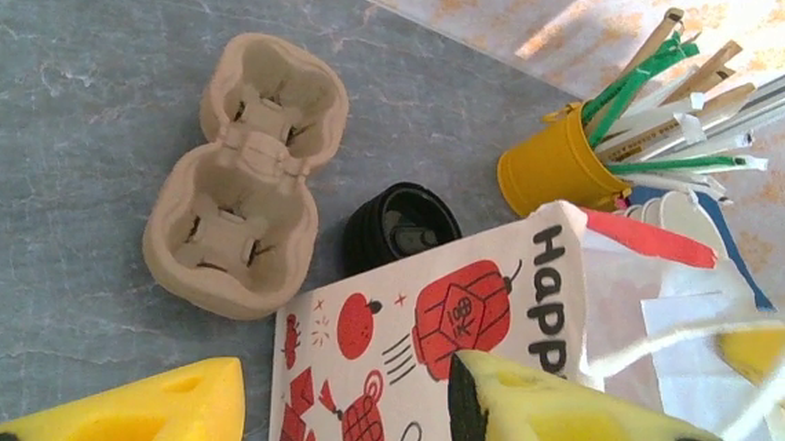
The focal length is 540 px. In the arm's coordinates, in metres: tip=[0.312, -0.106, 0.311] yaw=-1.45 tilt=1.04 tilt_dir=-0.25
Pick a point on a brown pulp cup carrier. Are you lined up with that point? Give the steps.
Brown pulp cup carrier: at (229, 237)
Where the gripper would land if lowered straight down: (88, 439)
Error right in the image: about 0.064 m
Error up in the image: about 0.131 m
Image right, in the arm's axes = (cos(yaw), sin(yaw)) = (cos(-1.45), sin(-1.45)) = (0.121, -0.993)
Image up, in the arm's axes = (-sin(yaw), cos(yaw)) = (0.993, 0.121)
Move = error right * image right + error up * image up = 0.064 * (0.121, -0.993) + 0.131 * (0.993, 0.121) = (0.138, -0.048) m
New position = tip + move = (0.312, -0.106) + (0.138, -0.048) = (0.450, -0.154) m
Length of the move = sqrt(0.138^2 + (-0.048)^2) = 0.146 m
Lined up (within 0.02 m)? 0.146 >= 0.02, so no
